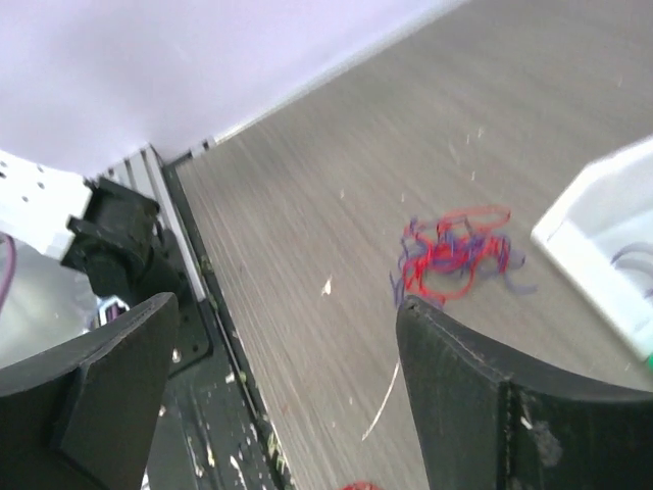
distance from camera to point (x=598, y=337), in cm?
33.9 centimeters

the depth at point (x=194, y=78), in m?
0.654 meters

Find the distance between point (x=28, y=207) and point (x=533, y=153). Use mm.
466 millimeters

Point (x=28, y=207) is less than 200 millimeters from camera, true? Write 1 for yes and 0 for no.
0

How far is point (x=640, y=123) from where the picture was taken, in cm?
44.5 centimeters

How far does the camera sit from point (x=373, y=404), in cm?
35.4 centimeters

